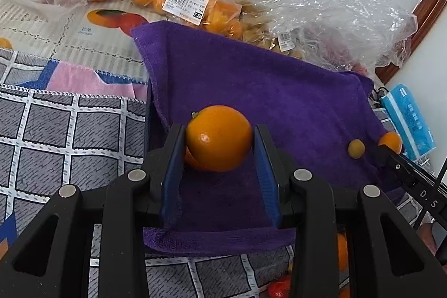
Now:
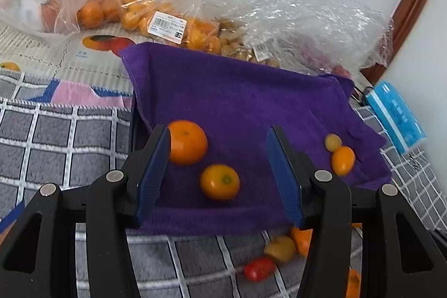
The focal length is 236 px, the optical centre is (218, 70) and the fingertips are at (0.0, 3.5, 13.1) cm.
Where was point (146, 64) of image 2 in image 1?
[164, 47]
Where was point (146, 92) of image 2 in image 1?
[163, 82]
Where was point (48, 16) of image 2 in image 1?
out of view
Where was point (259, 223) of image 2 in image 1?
[287, 240]
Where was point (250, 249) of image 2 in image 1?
[275, 267]
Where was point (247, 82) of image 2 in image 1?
[271, 74]
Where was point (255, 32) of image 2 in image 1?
[282, 19]
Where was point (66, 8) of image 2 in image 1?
out of view
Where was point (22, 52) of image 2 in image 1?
[16, 26]
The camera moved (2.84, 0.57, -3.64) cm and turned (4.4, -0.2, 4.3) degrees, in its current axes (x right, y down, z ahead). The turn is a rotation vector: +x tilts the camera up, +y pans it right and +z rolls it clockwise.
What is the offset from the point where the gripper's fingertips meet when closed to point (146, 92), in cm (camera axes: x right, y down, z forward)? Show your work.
Same point in image 1: (163, 82)
Lens distortion: too large to triangulate
Depth ≈ 22.5 cm
Right of the camera ≈ -7.1 cm
Down from the camera ≈ 2.2 cm
From the fingertips = (right, down, depth) − fingertips = (-7.1, 2.2, 22.5) − (0.0, 3.5, 13.1) = (-7.1, -1.3, 9.4) cm
Is that point where the fingertips would close? no
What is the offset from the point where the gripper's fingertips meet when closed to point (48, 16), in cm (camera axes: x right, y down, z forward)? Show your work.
Same point in image 1: out of view, so can't triangulate
Depth ≈ 23.5 cm
Right of the camera ≈ -21.4 cm
Down from the camera ≈ -6.8 cm
From the fingertips = (right, down, depth) − fingertips = (-21.4, -6.8, 23.5) − (0.0, 3.5, 13.1) = (-21.4, -10.3, 10.4) cm
Is that point where the fingertips would close? no
